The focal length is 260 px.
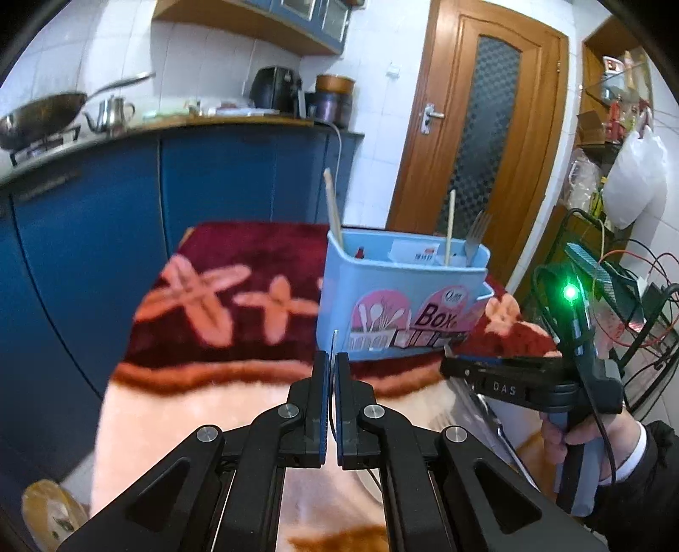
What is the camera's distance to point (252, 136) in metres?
0.694

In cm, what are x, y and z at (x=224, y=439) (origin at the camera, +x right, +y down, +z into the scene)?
(-3.4, 4.6, 6.7)

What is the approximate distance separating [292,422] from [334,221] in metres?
0.174

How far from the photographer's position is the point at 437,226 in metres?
1.407

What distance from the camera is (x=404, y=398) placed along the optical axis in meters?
0.214

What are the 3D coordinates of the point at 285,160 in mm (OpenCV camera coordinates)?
(-185, -496, 901)

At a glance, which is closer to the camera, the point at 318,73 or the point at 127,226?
the point at 127,226

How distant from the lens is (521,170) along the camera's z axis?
3.454 feet

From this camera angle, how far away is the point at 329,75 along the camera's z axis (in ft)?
3.487

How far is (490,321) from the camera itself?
0.345 metres

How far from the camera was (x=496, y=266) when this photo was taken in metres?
1.374

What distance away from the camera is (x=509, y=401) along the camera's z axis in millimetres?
139

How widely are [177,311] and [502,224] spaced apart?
1.564 meters

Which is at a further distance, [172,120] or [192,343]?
[172,120]

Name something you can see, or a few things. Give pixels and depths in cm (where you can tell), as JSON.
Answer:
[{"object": "fork", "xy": [475, 238], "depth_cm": 27.1}, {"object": "wooden door", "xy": [480, 140], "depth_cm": 107.2}, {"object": "wok", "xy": [38, 115]}]

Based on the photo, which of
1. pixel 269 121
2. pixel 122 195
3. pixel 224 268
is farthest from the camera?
pixel 269 121

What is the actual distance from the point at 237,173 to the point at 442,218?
112.8 centimetres

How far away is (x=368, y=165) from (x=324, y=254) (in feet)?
4.233
